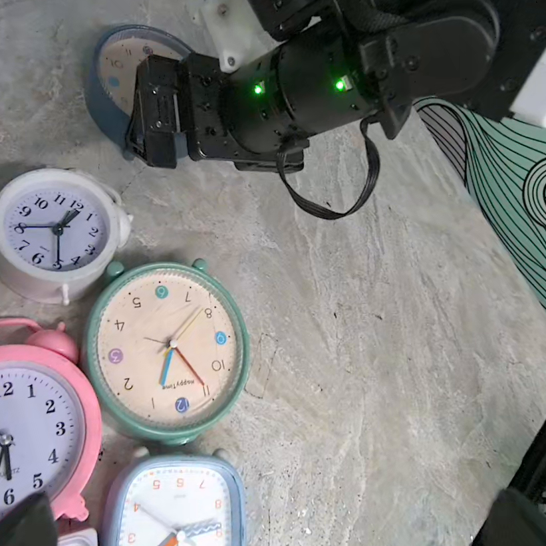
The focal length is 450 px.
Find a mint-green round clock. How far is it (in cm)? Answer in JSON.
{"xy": [167, 340], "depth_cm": 34.1}
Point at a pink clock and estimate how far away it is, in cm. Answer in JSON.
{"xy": [3, 426], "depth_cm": 27.3}
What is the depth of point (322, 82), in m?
0.244
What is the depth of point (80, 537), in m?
0.267
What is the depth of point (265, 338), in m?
0.413
